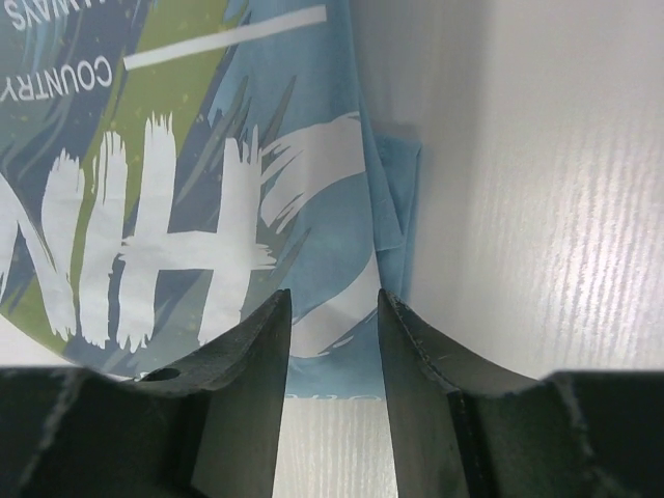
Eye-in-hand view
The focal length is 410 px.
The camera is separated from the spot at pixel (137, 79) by 0.185 m.
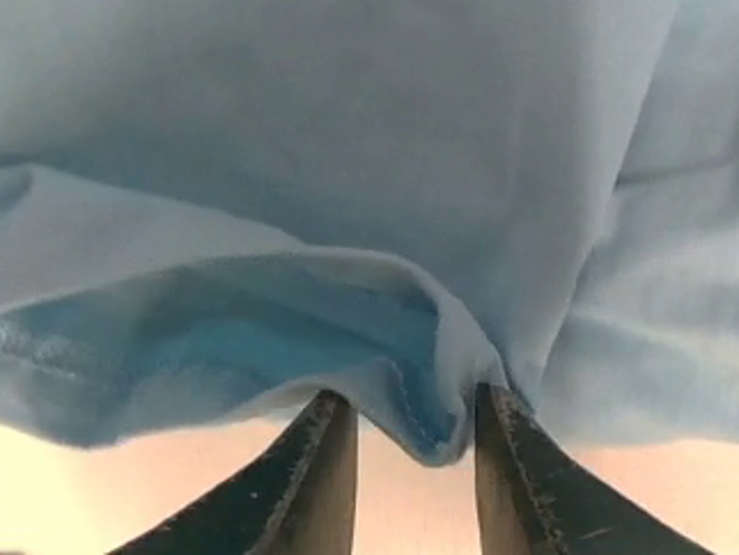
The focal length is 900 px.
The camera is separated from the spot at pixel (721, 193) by 0.141 m.
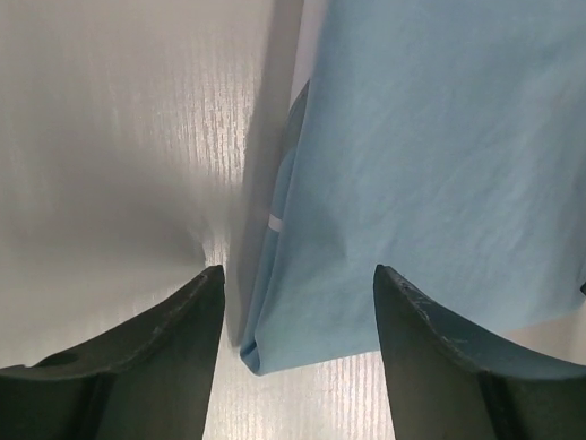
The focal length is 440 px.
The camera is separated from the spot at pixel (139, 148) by 0.129 m.
